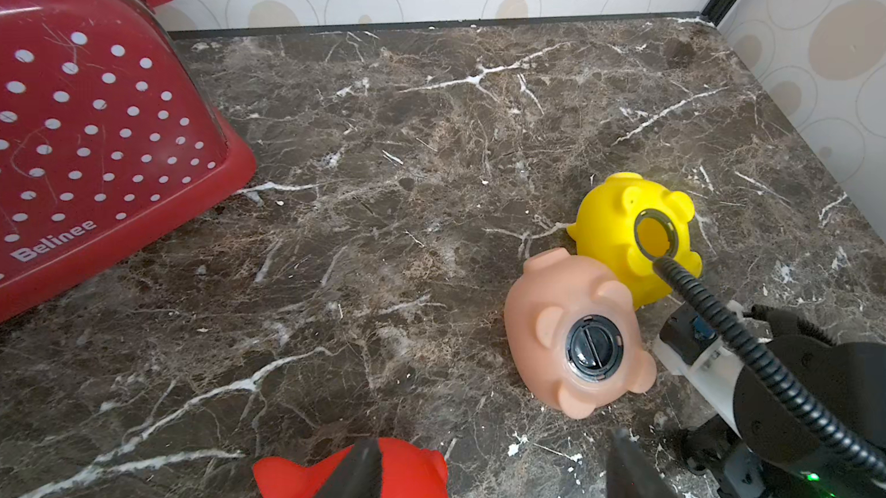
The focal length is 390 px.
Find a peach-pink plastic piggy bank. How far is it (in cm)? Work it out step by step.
Position in the image: (584, 360)
Opposite edges: (512, 352), (633, 311)
Apparent size = √((633 − 512)² + (352 − 311)²) = 128 px
True size ≈ 9.5 cm
Depth = focal length × true size / apparent size = 390 × 9.5 / 128 = 28.9 cm
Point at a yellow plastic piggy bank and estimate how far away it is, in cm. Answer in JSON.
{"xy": [629, 228], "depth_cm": 32.8}
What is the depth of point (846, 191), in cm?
62.8
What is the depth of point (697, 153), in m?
0.537
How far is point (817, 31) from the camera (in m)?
0.621
